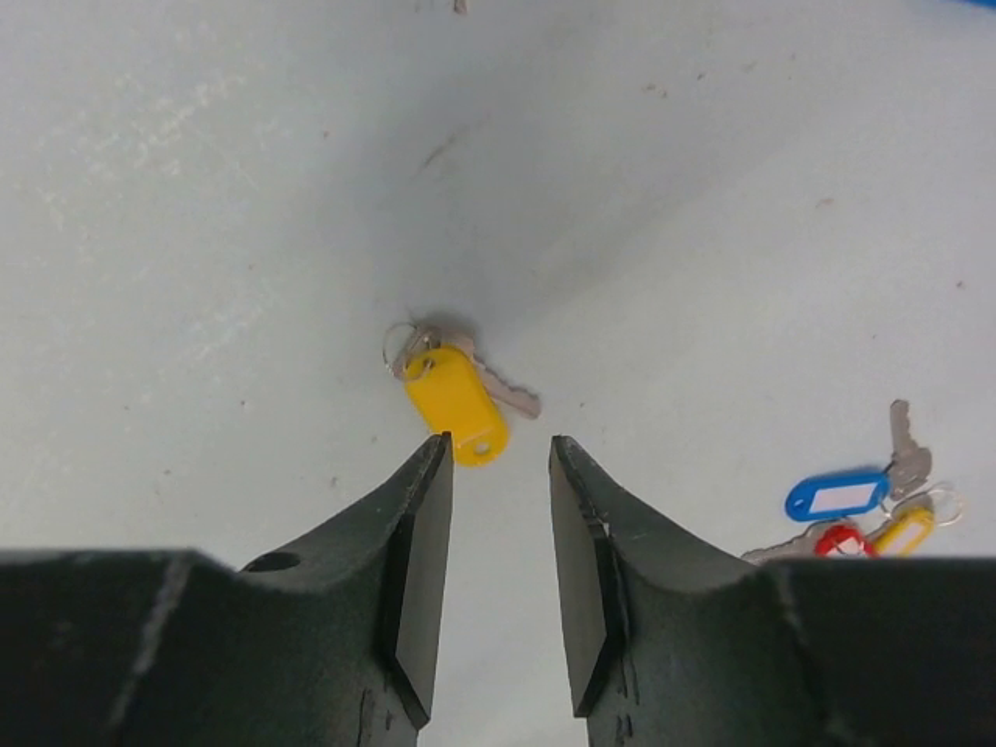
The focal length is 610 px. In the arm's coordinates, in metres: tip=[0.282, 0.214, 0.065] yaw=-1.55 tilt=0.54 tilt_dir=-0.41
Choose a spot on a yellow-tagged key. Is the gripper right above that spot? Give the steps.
Yellow-tagged key: pixel (444, 385)
Spot straight below the gripper: (469, 382)
Gap right in the picture ≈ -0.008 m
Gap up in the picture ≈ 0.000 m
Picture right, in the arm's axes = (cos(yaw), sin(yaw)) = (cos(-1.55), sin(-1.55)) = (0.021, -1.000)
Picture up, in the arm's axes = (-sin(yaw), cos(yaw)) = (1.000, 0.021)
Move = gap right × picture right + gap up × picture up = -0.008 × (0.021, -1.000) + 0.000 × (1.000, 0.021) = (0.000, 0.008) m
Goal = tip + move = (0.282, 0.214) + (0.000, 0.008) = (0.282, 0.222) m
Distance to move = √(0.000² + 0.008²) = 0.008 m
Lined up (within 0.02 m)? 0.008 < 0.02, so yes
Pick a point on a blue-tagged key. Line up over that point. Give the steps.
Blue-tagged key: pixel (831, 497)
Spot straight below the gripper: (469, 382)
Gap right in the picture ≈ 0.157 m
Gap up in the picture ≈ -0.075 m
Picture right, in the arm's axes = (cos(yaw), sin(yaw)) = (cos(-1.55), sin(-1.55)) = (0.021, -1.000)
Picture up, in the arm's axes = (-sin(yaw), cos(yaw)) = (1.000, 0.021)
Move = gap right × picture right + gap up × picture up = 0.157 × (0.021, -1.000) + (-0.075) × (1.000, 0.021) = (-0.072, -0.159) m
Goal = tip + move = (0.282, 0.214) + (-0.072, -0.159) = (0.210, 0.055) m
Distance to move = √((-0.072)² + (-0.159)²) = 0.175 m
Already lined up (within 0.02 m)? 0.175 ≥ 0.02, so no
